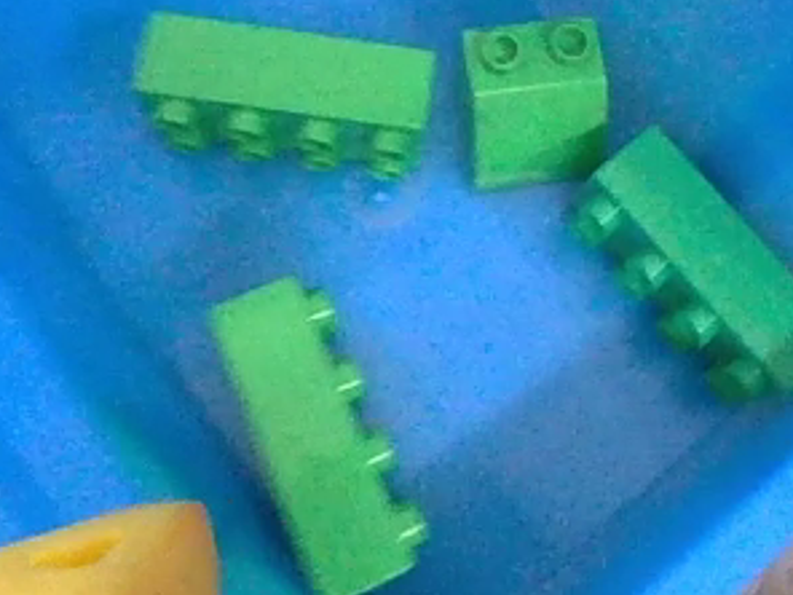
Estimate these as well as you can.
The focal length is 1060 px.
**Hey, how wide's the small green studded plastic brick at x=534, y=73 (centimeters)?**
Close to 3.1 centimeters.

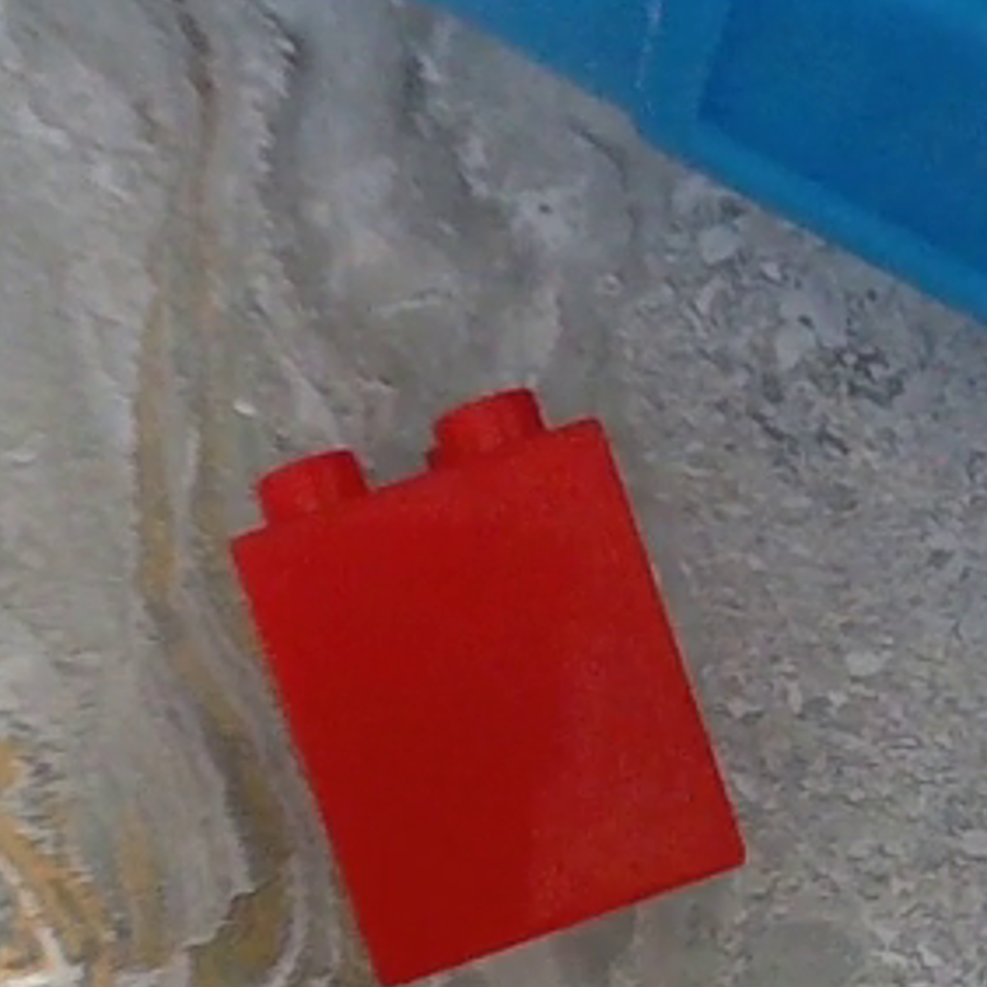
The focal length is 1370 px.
**Hey, how wide's the red lego at x=467, y=635 (centimeters)?**
Close to 3.1 centimeters.

